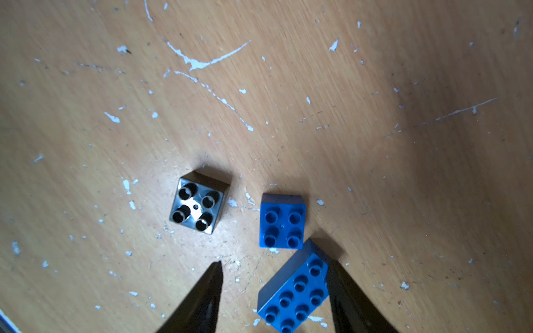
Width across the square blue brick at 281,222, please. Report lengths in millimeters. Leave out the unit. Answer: 31
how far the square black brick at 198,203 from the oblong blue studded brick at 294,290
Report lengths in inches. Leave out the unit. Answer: 3.5
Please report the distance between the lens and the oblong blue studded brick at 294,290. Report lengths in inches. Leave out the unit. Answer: 5.3
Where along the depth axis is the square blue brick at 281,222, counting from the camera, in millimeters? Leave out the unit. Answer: 130
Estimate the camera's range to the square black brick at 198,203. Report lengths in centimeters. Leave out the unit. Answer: 12.7
